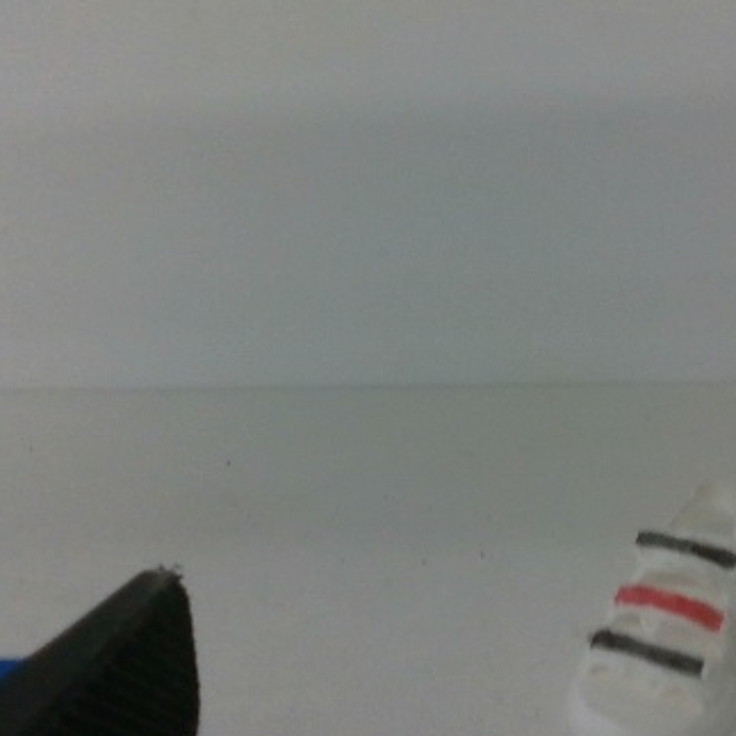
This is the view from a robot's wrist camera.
How far is it, along the gripper's heading, from the fingertips to the single shoe near (x=668, y=645)?
approx. 0.203 meters
L/R offset to the single shoe near (x=668, y=645) from the tips?
right: 0.069 meters
